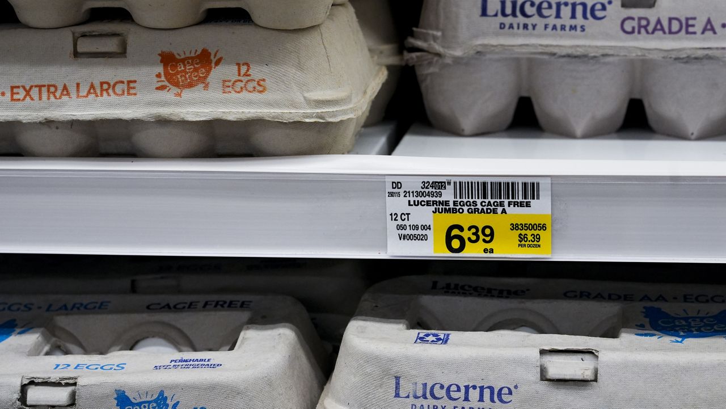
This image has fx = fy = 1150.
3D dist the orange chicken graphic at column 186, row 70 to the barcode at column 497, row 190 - 14.2 cm
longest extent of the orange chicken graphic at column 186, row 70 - 2.9 cm
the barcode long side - 3.5 cm
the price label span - 6.8 cm
